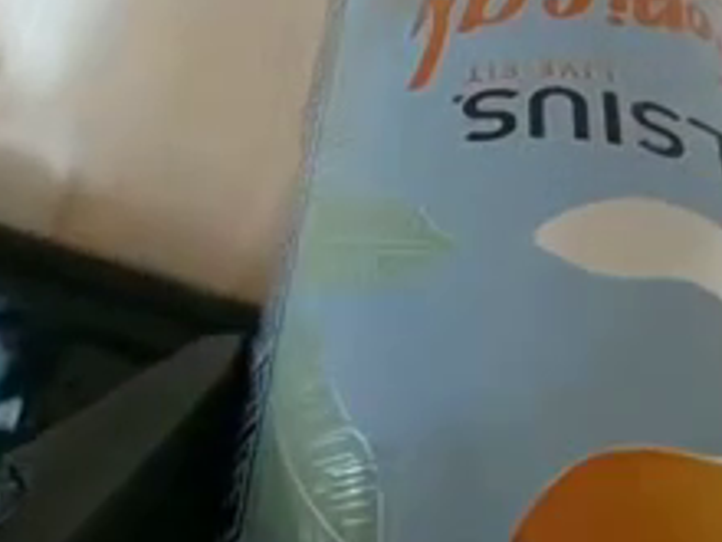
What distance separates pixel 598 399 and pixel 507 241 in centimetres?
1.5

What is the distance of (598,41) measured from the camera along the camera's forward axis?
0.09 m

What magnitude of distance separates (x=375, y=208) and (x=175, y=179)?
16.6 centimetres

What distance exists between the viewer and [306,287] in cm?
9.1

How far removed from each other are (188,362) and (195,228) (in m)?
0.17

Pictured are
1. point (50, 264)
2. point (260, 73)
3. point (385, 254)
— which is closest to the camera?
point (385, 254)

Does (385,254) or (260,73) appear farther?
(260,73)

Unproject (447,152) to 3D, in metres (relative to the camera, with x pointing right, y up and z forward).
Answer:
(0.007, 0.010, 0.089)

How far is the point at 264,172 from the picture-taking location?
0.24 meters

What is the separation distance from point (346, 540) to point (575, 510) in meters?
0.01

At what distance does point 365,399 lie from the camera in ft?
0.25

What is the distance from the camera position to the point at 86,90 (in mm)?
229

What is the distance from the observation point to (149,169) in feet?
0.81

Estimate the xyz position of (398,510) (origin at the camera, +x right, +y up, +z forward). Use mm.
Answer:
(2, -15, 70)

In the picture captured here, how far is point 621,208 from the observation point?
0.08 m

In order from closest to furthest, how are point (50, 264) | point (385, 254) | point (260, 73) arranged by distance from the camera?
point (385, 254)
point (260, 73)
point (50, 264)

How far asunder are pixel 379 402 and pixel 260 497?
0.041ft

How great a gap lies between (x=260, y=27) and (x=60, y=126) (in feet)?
0.18

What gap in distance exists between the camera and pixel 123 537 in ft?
0.25

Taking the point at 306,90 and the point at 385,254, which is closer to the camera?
the point at 385,254

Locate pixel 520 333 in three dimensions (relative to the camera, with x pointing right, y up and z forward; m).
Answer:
(0.011, -0.004, 0.076)

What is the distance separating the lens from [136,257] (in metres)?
0.27
